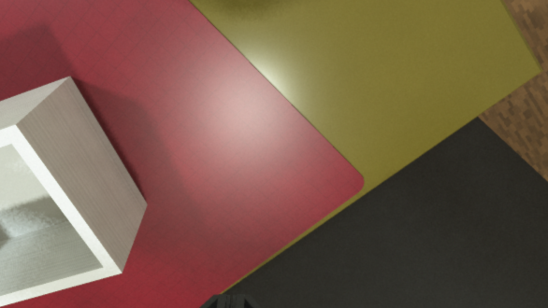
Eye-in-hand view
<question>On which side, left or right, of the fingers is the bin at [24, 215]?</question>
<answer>Left, judging by the image.</answer>
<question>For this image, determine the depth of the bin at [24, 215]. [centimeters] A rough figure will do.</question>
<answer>Its depth is about 30 cm.</answer>
